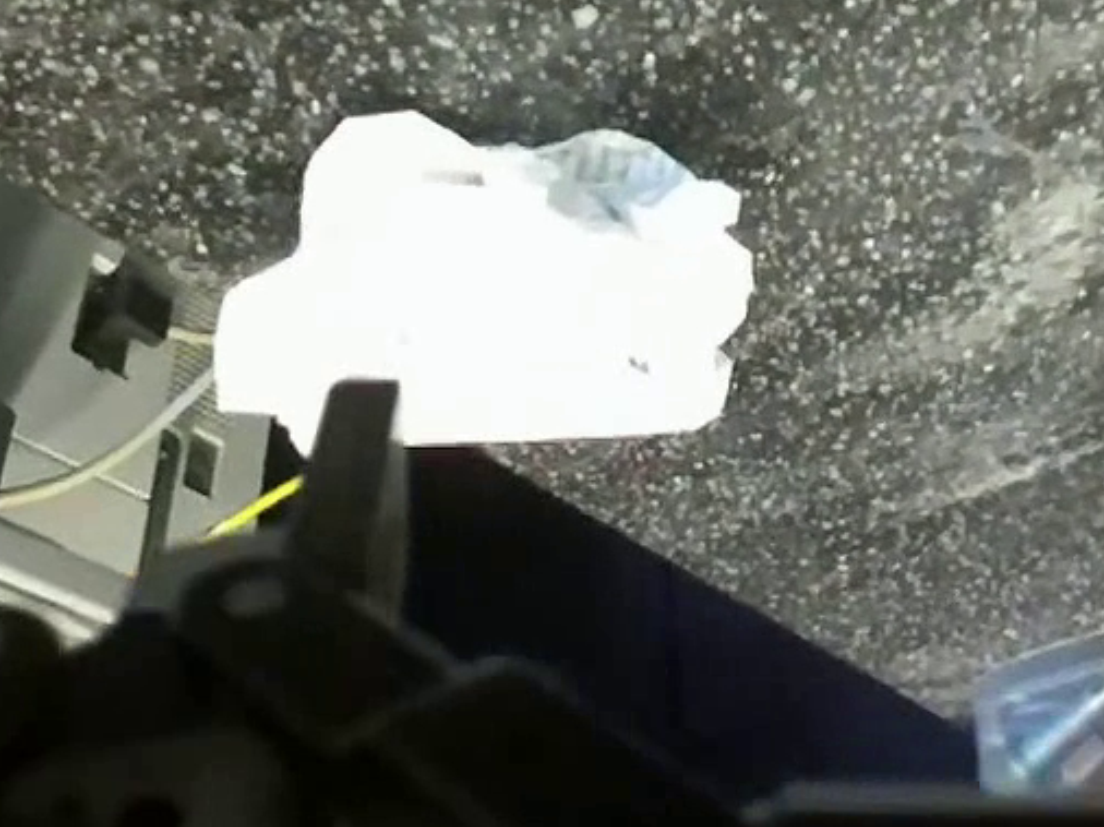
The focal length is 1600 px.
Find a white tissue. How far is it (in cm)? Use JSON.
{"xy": [511, 278], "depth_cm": 27.4}
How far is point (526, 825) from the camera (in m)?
0.084
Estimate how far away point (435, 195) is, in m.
0.284
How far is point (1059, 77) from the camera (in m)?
0.293
